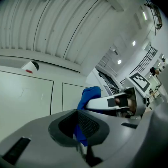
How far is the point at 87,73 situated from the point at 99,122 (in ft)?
4.210

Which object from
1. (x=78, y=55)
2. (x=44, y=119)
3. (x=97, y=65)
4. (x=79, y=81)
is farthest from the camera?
(x=97, y=65)

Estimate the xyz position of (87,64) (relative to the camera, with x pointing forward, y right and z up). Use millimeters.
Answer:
(1160, 89, 462)

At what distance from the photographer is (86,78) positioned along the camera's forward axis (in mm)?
1279

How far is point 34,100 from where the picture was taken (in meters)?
0.081

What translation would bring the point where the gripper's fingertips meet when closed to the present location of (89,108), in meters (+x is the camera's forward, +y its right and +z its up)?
(0.007, 0.024, -0.006)

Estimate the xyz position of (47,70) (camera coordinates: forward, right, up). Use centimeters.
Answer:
(72.7, -65.4, 25.2)

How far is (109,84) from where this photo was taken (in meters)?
2.989

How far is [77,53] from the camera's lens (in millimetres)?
1078

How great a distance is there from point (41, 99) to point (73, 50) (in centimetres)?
122.3

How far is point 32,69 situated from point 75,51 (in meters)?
1.129

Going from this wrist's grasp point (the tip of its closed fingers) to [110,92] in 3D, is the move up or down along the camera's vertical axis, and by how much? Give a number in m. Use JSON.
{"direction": "down", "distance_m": 0.224}

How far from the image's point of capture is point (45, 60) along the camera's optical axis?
0.781 metres

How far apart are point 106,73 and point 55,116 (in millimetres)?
5575

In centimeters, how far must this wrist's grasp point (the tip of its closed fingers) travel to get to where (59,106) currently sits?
5.5

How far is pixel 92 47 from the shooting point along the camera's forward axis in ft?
3.221

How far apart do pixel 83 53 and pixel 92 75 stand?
811 mm

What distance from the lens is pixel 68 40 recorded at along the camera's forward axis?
808mm

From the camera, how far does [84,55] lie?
1149 millimetres

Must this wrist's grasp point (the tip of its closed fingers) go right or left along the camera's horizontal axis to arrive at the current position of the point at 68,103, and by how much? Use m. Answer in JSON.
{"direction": "left", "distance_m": 0.036}

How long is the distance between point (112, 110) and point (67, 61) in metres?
1.269

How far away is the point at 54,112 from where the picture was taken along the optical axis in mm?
98

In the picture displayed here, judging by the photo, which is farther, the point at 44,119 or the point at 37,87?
the point at 37,87

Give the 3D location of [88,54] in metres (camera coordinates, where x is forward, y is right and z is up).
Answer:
(1.095, 0.127, 0.690)

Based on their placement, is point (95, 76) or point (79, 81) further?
point (95, 76)

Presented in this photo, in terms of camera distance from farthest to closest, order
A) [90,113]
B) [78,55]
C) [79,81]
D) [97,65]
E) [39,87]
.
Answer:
[97,65], [78,55], [79,81], [39,87], [90,113]

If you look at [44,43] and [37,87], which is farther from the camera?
[44,43]
